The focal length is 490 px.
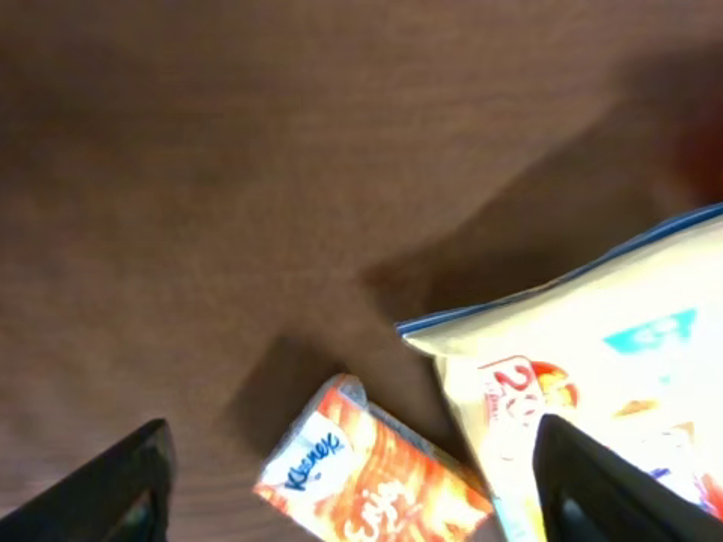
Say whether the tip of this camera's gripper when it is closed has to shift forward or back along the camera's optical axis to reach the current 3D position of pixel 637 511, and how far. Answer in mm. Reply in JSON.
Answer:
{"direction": "back", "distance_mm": 33}

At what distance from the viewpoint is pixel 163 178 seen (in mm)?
204

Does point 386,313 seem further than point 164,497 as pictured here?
Yes

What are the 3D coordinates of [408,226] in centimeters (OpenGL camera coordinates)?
(1.9, 1.8, -20.0)

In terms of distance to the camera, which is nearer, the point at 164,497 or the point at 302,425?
the point at 164,497

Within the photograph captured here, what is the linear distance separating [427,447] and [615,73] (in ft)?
0.543

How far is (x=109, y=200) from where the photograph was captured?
0.205 meters

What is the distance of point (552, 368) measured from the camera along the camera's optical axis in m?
0.167

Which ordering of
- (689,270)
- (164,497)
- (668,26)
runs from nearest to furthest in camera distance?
(164,497)
(689,270)
(668,26)

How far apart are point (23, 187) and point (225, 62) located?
10.2 centimetres

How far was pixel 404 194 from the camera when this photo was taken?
20.0 cm

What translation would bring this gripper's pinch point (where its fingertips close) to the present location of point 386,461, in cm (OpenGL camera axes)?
(1.0, -3.4, -7.9)

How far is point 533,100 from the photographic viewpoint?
0.197 metres

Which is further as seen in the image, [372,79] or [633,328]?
[372,79]

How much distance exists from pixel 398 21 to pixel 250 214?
0.326 ft

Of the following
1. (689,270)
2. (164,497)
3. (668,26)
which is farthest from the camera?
(668,26)

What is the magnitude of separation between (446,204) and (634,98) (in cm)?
8.6

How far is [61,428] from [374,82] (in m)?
0.198

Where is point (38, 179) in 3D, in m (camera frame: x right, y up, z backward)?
(-0.138, 0.039, -0.206)

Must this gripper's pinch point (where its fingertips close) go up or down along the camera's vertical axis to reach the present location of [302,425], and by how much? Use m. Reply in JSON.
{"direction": "down", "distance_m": 0.022}

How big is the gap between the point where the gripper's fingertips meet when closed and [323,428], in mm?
83

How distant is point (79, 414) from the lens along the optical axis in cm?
20.7

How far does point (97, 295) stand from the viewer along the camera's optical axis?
20.6cm

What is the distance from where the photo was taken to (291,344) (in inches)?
7.99

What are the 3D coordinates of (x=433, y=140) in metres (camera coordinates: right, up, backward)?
(0.029, 0.053, -0.199)

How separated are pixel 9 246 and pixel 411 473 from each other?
0.628ft

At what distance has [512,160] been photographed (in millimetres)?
198
